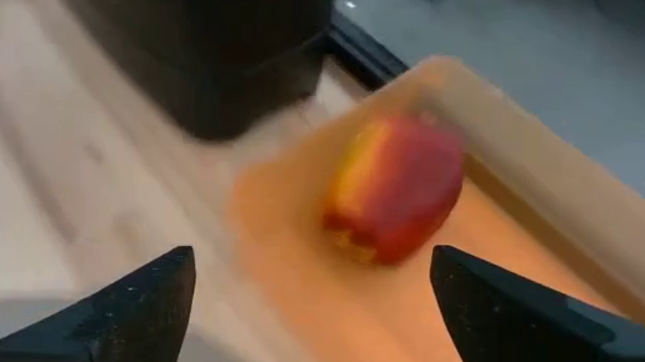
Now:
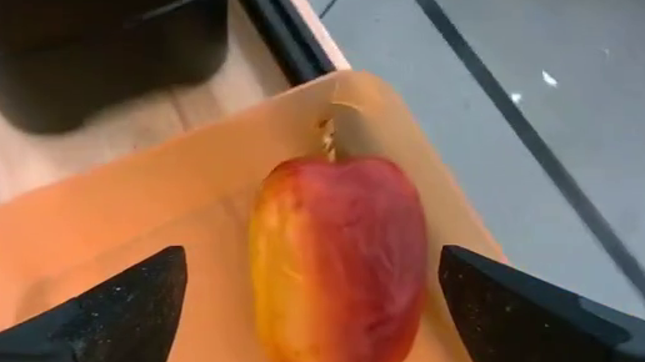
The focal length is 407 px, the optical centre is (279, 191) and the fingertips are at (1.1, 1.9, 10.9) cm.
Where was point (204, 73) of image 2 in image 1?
[311, 89]
